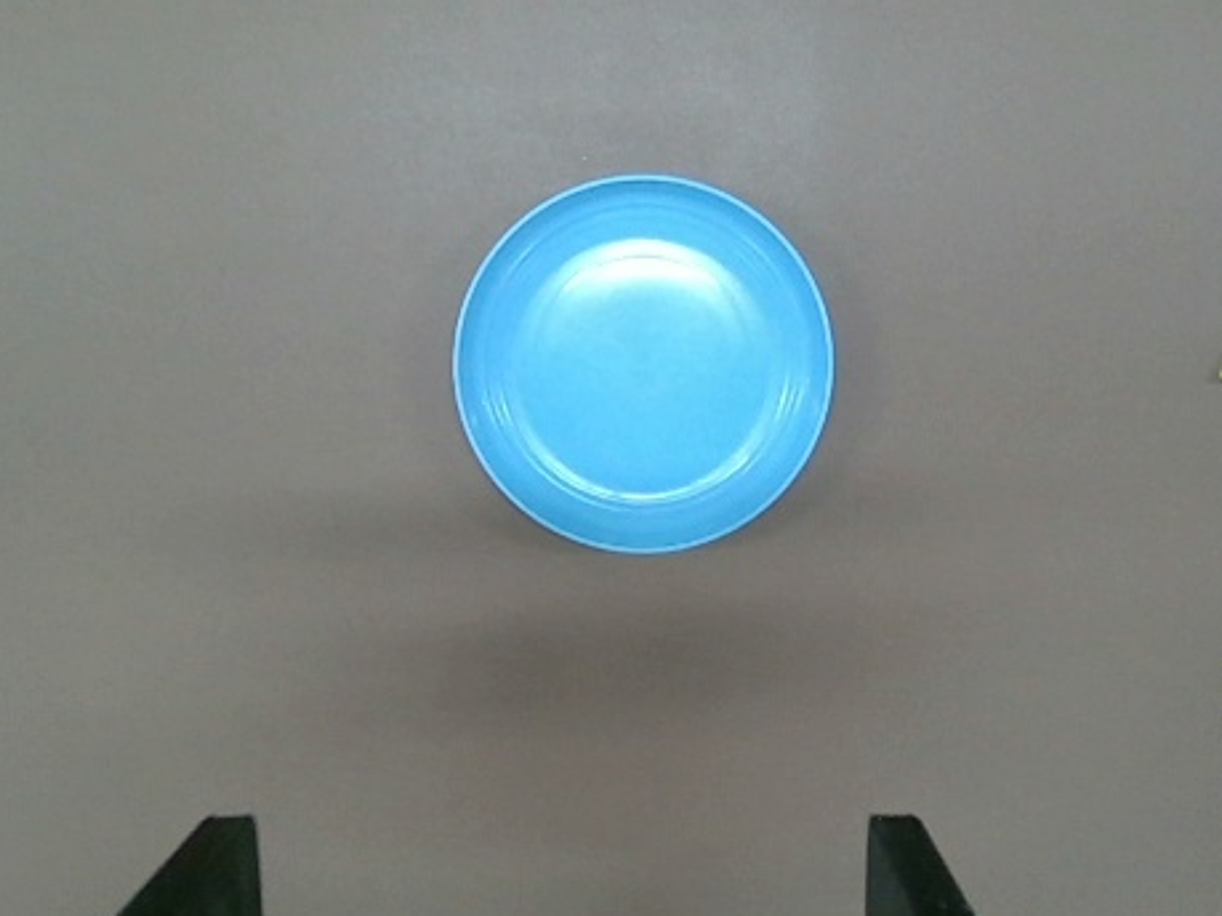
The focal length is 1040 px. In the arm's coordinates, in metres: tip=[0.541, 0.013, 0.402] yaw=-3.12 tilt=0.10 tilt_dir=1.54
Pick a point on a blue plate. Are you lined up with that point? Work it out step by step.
Blue plate: pixel (642, 363)
Spot straight below the gripper: (615, 421)
Error right in the picture ≈ 0.016 m
Error up in the picture ≈ 0.031 m
Picture right, in the arm's axes = (cos(yaw), sin(yaw)) = (cos(-3.12), sin(-3.12)) = (-1.000, -0.022)
Picture up, in the arm's axes = (-sin(yaw), cos(yaw)) = (0.022, -1.000)
Move = error right × picture right + error up × picture up = 0.016 × (-1.000, -0.022) + 0.031 × (0.022, -1.000) = (-0.015, -0.031) m
Target = tip + move = (0.541, 0.013) + (-0.015, -0.031) = (0.526, -0.018) m
Length of the move = √((-0.015)² + (-0.031)²) = 0.034 m
Lined up (within 0.02 m)? 0.034 ≥ 0.02, so no
